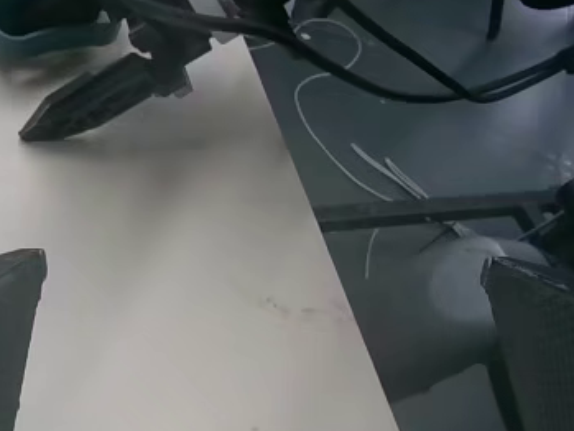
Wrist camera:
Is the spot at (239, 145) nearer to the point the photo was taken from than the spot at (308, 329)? nope
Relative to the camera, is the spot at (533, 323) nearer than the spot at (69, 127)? yep
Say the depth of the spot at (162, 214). 11.3 in
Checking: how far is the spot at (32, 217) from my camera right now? 10.4 in
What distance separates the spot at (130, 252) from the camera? 10.7 in
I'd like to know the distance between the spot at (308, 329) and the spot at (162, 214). 3.2 in
